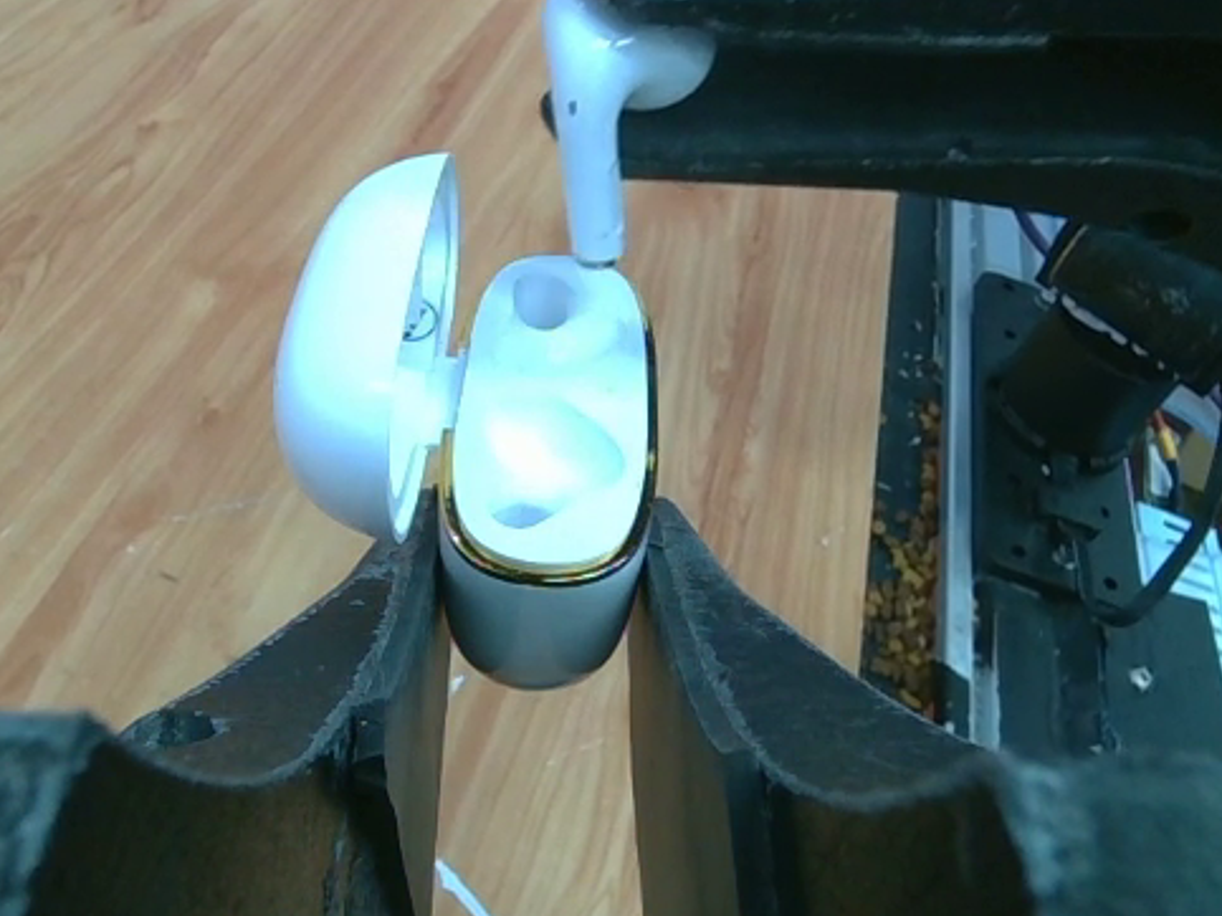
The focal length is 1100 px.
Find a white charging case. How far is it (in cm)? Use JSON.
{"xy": [532, 403], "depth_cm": 11.9}
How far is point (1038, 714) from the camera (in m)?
0.41
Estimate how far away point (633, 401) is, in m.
0.12
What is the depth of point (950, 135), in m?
0.12
